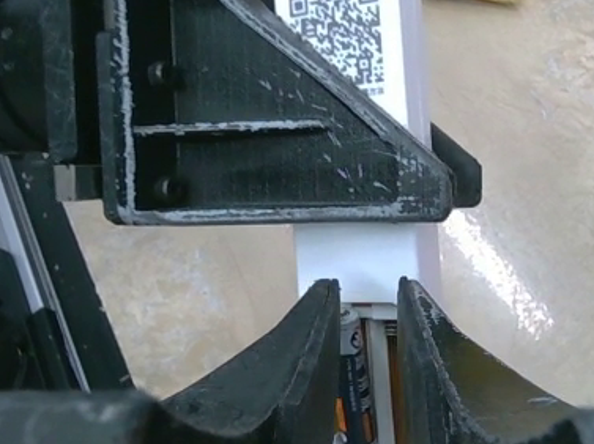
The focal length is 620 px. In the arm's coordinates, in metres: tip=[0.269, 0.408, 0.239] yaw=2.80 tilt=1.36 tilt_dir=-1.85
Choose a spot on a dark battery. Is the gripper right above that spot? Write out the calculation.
Dark battery: at (353, 405)
Where the gripper would land: (375, 303)
Offset right in the image ≈ -0.010 m
Offset up in the image ≈ -0.022 m
Image right, in the arm's axes = (cos(yaw), sin(yaw)) = (cos(2.80), sin(2.80)) = (-0.942, 0.335)
Image up, in the arm's axes = (-sin(yaw), cos(yaw)) = (-0.335, -0.942)
Move = offset right × image right + offset up × image up = -0.010 × (-0.942, 0.335) + (-0.022) × (-0.335, -0.942) = (0.017, 0.017) m
New position = tip + move = (0.269, 0.408) + (0.017, 0.017) = (0.286, 0.425) m
Distance to move = √(0.017² + 0.017²) = 0.024 m
Lined up (within 0.02 m)? 0.024 ≥ 0.02, so no
